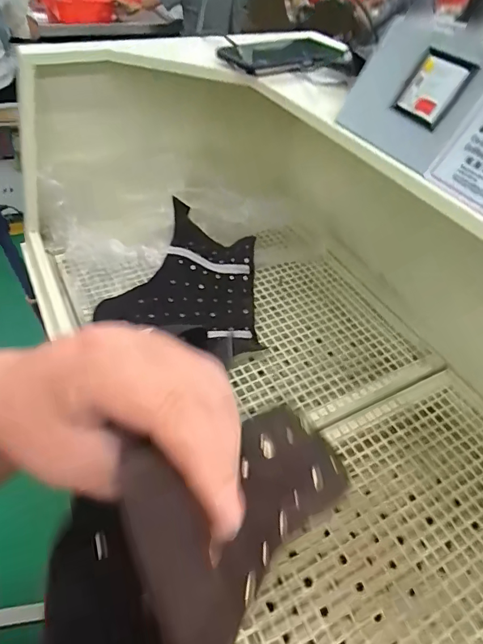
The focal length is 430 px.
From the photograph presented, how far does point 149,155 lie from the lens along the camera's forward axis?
70.1 cm

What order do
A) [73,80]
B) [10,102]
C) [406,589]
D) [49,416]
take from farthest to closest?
[10,102]
[73,80]
[406,589]
[49,416]

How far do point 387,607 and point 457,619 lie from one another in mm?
65

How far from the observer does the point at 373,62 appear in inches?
15.52

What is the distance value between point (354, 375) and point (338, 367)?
0.073 ft

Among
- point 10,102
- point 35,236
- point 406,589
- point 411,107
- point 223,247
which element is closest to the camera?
point 411,107

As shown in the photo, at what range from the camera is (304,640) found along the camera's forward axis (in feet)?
1.28

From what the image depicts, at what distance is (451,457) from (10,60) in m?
1.73

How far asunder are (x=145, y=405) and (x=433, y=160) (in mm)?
337

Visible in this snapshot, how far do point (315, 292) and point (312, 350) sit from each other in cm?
11.5

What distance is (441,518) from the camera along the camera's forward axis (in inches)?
18.67

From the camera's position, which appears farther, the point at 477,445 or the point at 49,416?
the point at 477,445

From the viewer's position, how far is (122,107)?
60.9 cm

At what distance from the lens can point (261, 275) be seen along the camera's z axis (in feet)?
2.28

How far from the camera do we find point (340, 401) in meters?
0.57

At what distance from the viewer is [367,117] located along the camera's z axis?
0.42 m

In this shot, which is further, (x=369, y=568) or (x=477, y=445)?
(x=477, y=445)

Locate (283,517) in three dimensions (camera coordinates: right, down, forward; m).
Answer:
(0.021, 0.102, 0.234)

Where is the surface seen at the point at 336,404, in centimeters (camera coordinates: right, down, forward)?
(12.0, 10.3, 56.3)

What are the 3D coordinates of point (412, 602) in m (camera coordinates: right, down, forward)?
(0.155, 0.255, 0.422)

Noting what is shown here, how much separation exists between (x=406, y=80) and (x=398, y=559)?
0.45 m

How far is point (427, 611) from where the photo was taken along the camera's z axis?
0.42 m

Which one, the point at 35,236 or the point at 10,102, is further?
the point at 10,102
